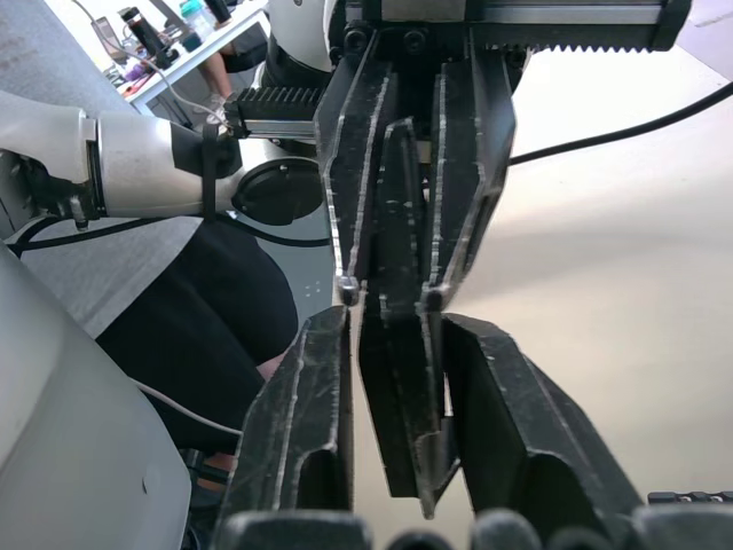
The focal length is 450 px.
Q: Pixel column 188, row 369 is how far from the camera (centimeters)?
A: About 64.6 cm.
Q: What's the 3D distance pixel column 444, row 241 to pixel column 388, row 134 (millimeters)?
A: Looks like 31 mm.
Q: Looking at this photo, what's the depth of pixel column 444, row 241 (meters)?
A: Roughly 0.075 m.
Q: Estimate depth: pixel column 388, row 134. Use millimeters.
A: Maybe 94 mm.
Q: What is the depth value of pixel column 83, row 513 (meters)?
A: Depth: 0.217 m.
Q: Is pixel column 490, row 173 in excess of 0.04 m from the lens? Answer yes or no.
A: Yes
